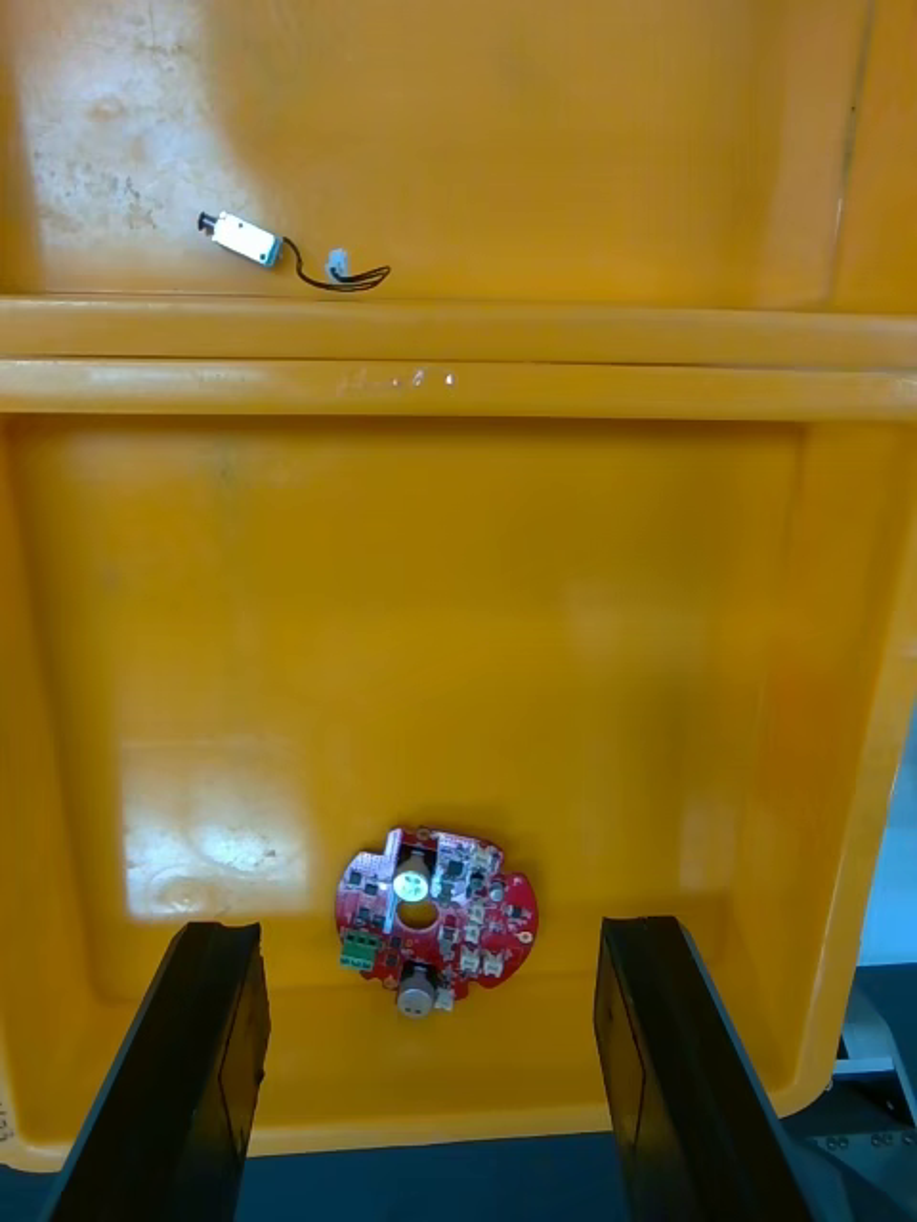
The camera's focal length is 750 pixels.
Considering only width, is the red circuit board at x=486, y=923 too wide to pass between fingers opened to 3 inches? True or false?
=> True.
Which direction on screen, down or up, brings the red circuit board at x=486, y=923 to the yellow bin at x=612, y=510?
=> up
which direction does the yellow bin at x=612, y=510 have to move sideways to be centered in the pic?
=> left
